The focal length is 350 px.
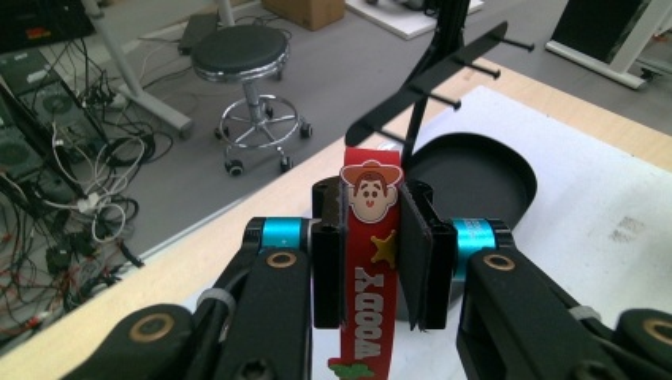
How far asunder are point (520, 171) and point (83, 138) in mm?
1563

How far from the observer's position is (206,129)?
5.049 ft

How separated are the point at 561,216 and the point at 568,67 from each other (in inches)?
72.13

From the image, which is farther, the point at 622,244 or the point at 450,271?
the point at 622,244

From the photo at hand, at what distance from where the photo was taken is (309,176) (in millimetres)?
509

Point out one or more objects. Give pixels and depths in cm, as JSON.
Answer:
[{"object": "tray", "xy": [507, 170], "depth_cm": 47.8}]

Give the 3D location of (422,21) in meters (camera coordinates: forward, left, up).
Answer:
(2.094, -0.526, 1.033)

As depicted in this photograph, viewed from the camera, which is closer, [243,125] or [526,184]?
[526,184]

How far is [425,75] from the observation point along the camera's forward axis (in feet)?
0.988

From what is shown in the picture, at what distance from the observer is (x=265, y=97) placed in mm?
1443

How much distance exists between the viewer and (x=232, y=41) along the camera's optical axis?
3.706 feet

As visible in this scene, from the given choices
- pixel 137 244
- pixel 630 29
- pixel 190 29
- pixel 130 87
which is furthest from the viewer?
pixel 190 29

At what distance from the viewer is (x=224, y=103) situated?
1.656 metres

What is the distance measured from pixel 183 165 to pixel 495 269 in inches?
58.63

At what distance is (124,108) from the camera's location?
162.7cm

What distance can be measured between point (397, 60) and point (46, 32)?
2.053 m

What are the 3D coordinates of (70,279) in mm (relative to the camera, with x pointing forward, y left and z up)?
(1078, 840, -283)

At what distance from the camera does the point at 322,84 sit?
5.723 feet
